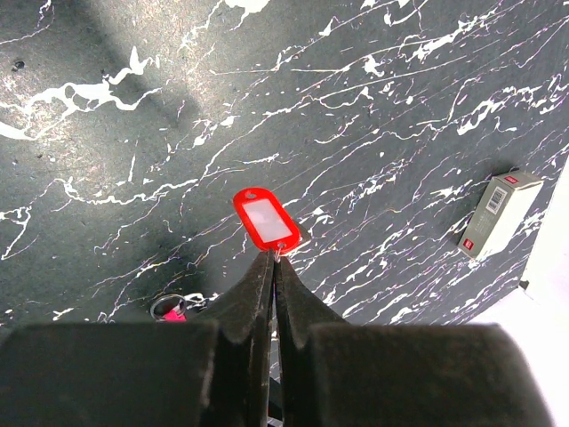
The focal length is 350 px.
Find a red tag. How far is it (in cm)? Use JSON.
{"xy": [271, 229], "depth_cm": 15.3}
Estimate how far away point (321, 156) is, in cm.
27.4
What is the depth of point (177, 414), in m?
0.029
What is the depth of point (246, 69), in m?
0.208
